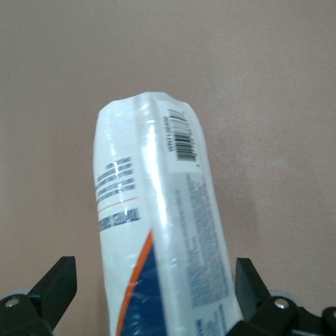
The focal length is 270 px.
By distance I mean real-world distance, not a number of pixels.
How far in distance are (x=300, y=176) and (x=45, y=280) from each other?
0.574ft

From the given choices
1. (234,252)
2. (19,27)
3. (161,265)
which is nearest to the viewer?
(161,265)

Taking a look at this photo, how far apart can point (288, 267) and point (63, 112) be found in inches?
8.79

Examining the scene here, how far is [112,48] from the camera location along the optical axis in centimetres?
25.5

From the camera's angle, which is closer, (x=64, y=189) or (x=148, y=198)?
(x=148, y=198)

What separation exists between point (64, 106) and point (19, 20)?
12.0 centimetres

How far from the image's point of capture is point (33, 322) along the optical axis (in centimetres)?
8.7

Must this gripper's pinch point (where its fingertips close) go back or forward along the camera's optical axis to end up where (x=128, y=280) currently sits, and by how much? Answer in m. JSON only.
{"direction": "back", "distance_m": 0.039}

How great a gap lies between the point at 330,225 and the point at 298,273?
40 millimetres

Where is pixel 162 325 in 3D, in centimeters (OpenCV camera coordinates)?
(-0.2, 6.9, 11.8)

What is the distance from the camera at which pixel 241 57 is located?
8.97 inches

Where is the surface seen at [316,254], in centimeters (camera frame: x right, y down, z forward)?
(10.2, 5.9, 18.1)

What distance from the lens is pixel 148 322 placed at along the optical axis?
0.118 metres

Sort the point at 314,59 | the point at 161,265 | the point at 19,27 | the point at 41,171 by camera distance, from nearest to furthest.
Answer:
the point at 161,265 < the point at 314,59 < the point at 41,171 < the point at 19,27

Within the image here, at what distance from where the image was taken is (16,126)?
0.833 feet

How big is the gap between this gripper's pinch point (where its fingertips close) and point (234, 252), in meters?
0.062

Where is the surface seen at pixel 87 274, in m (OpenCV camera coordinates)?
(-0.062, 0.082, 0.208)

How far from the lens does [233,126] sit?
21.4 centimetres

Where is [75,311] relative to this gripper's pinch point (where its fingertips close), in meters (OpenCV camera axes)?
(-0.063, 0.044, 0.039)

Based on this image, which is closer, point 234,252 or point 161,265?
point 161,265

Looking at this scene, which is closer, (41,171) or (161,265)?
(161,265)

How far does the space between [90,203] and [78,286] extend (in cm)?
6.3

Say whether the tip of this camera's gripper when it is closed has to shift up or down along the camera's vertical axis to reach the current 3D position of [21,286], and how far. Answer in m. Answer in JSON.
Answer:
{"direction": "down", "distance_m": 0.030}

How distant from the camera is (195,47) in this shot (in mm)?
239

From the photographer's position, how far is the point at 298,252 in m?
0.184

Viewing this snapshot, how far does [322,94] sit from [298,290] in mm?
146

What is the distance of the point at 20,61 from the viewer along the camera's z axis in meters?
0.272
